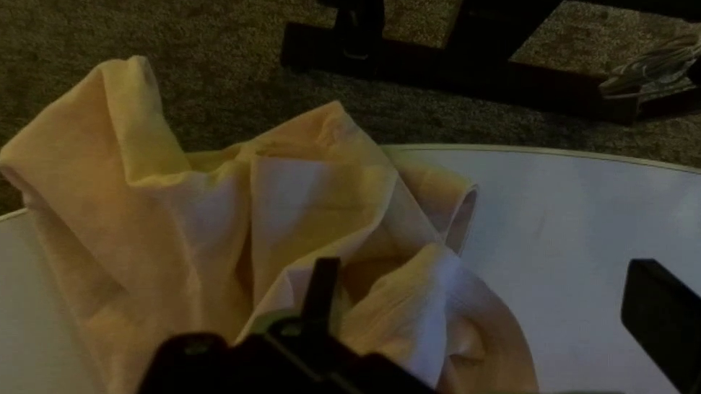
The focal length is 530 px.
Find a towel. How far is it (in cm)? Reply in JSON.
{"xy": [184, 235], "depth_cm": 22.2}
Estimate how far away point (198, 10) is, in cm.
99.1
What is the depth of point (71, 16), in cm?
100.5
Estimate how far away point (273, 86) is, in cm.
98.6
